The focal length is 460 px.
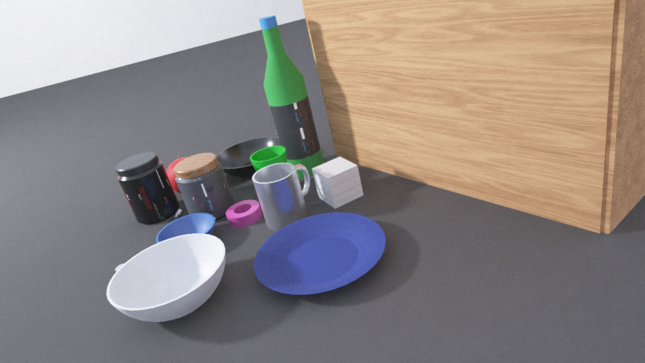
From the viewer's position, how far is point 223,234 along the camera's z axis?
76.9 centimetres

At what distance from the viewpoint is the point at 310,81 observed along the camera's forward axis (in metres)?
1.590

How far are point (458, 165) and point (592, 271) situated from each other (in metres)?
0.242

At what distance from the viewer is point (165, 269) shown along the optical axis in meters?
0.671

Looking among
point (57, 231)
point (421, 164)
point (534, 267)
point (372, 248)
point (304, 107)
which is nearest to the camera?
point (534, 267)

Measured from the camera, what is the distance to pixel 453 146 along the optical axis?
2.256ft

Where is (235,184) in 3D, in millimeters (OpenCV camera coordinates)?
(-181, 7, 942)

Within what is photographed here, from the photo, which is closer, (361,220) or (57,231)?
(361,220)

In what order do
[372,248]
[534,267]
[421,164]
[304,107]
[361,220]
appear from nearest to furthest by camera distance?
1. [534,267]
2. [372,248]
3. [361,220]
4. [421,164]
5. [304,107]

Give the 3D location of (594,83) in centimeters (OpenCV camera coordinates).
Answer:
(29.5, -10.6, 49.4)

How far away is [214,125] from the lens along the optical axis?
135.7 cm

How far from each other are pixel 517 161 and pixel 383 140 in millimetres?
253

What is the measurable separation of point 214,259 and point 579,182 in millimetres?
493

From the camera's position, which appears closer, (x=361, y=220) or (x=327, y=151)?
(x=361, y=220)

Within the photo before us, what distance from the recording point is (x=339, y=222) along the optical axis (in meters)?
0.695

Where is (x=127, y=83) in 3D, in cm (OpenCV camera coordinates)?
(-102.6, -51.4, 240.3)

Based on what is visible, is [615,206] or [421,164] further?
[421,164]

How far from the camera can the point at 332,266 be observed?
61.8 centimetres

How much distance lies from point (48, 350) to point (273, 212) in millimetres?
354

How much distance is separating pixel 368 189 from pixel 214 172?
26.9cm

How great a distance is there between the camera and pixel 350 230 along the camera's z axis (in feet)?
2.218

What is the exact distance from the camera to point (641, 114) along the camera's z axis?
0.539 m

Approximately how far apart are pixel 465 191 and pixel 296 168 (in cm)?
27.3
